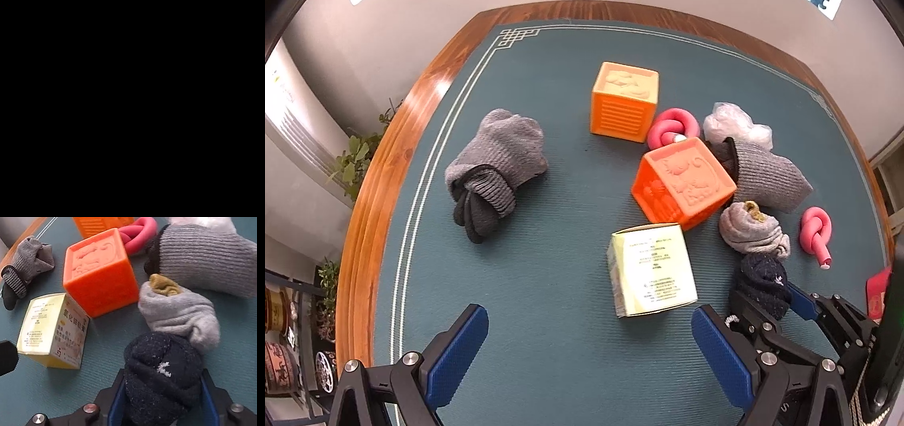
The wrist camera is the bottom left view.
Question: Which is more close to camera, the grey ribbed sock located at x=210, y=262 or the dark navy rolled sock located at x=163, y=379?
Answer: The dark navy rolled sock

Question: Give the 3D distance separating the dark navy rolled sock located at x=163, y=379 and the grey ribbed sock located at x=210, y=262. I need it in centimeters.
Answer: 8.9 centimeters

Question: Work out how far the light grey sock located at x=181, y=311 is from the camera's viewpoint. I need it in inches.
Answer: 4.4 inches

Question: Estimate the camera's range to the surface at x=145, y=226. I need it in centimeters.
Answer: 17.8 centimeters

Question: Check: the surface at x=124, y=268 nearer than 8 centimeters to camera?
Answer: Nope

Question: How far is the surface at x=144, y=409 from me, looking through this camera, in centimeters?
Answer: 9.1 centimeters

